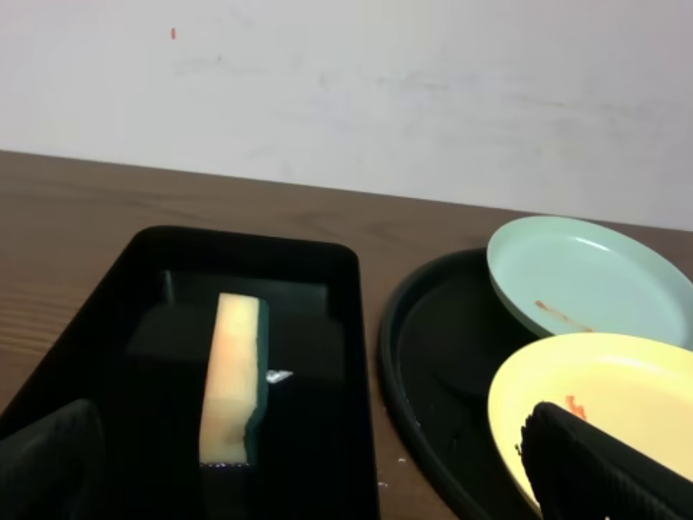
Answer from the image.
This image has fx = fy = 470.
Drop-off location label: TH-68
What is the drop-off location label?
TH-68
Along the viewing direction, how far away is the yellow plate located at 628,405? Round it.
Somewhere near 13 in.
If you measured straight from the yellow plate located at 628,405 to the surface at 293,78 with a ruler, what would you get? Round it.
Close to 17 in.
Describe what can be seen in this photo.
A black rectangular tray on a brown wood-grain surface holds a sponge-like block with a pale top and a dark green side. To its right, a pale blue-green plate and a yellow plate, both with reddish smears, rest on a round black tray. A plain whitish wall is behind them, and dark gripper fingers show at the lower edges.
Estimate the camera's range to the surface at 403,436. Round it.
The depth is 12 in.
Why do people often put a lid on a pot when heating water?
A lid keeps heat in, so the water boils sooner.
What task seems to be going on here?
Probably cleaning dirty plates
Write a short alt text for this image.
A sponge-like block in a black tray beside two smeared pastel plates on a wood-grain surface.
